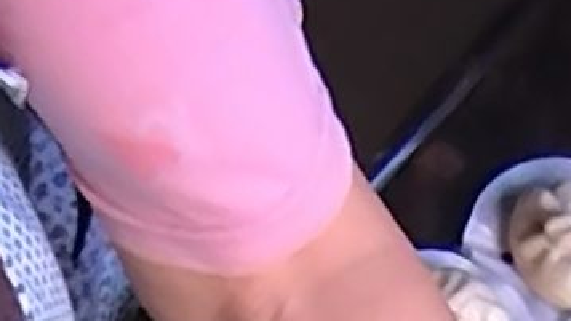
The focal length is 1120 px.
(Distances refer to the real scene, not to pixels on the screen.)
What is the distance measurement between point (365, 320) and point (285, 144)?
0.06 metres

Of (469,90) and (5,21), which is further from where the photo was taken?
(469,90)

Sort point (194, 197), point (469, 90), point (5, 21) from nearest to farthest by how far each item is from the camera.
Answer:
point (5, 21) → point (194, 197) → point (469, 90)

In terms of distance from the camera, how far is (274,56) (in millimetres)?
286

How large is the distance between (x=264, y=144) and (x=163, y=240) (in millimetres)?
45

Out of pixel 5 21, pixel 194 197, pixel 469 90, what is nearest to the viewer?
pixel 5 21

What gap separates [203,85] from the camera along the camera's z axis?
26.3cm

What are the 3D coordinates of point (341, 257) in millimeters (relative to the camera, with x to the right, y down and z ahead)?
(16, 28, 319)

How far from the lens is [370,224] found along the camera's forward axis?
32.6 cm

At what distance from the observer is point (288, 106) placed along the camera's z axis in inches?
11.45

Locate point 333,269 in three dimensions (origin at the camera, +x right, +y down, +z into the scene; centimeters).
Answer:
(1.4, 3.1, 31.7)

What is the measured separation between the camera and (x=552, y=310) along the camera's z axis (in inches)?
20.78

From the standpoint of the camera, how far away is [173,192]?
0.926ft

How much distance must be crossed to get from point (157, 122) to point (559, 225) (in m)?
0.30

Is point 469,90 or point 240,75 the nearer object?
point 240,75

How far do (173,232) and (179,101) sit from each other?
0.05m

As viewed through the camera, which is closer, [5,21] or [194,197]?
[5,21]

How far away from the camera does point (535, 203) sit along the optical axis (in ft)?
1.75

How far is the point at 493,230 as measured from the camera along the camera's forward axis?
0.55 meters

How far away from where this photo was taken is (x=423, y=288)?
1.061 ft

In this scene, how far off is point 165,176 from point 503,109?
355 millimetres

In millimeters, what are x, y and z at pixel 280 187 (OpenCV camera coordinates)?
(-1, 7, 287)

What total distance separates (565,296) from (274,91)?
284 mm
